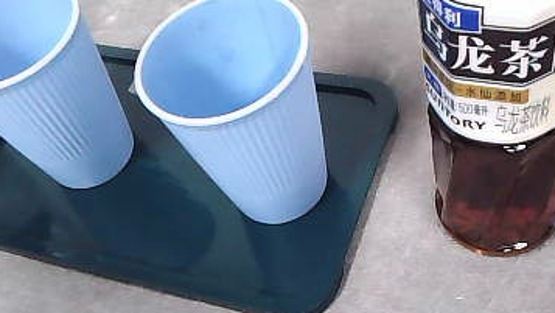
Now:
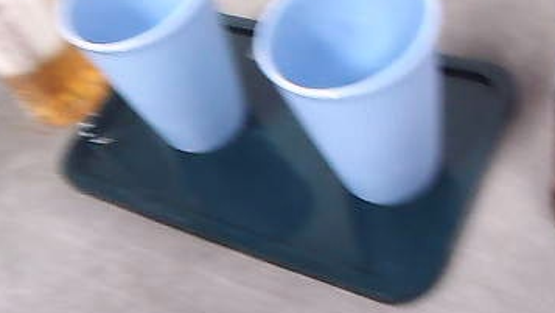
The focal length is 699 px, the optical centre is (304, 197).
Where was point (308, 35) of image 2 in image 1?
[188, 63]
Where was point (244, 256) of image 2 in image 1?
[143, 288]
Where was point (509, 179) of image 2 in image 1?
[397, 189]
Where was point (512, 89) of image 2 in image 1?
[395, 102]
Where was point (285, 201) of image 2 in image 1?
[181, 230]
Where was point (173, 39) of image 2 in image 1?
[49, 74]
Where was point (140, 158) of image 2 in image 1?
[28, 197]
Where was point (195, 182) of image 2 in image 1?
[87, 218]
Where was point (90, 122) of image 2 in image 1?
out of view
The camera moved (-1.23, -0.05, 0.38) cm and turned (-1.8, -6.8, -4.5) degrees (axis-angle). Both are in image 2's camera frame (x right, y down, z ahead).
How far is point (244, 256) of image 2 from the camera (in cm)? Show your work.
Match in image 1: (143, 288)
Lens distortion: small
Corrected for the turn = (143, 288) rotated by (1.8, 6.8, 4.5) degrees = (223, 255)
Shift in x = 223 - 244 = -21 px
Pixels from centre = 223 - 304 = -81 px
Depth = (focal length × move right - pixels from centre × move ahead) / shift = (699 × (-1.23) - (-81) × 0.38) / (-21) = (-859.77 - (-30.78)) / (-21) = -828.99 / (-21) = 39.5 cm
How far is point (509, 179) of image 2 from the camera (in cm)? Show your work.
Match in image 1: (397, 189)
Lens distortion: small
Corrected for the turn = (397, 189) rotated by (1.8, 6.8, 4.5) degrees = (484, 177)
Shift in x = 484 - 509 = -25 px
Pixels from centre = 484 - 304 = 180 px
Depth = (focal length × move right - pixels from centre × move ahead) / shift = (699 × (-1.23) - 180 × 0.38) / (-25) = (-859.77 - 68.4) / (-25) = -928.17 / (-25) = 37.1 cm
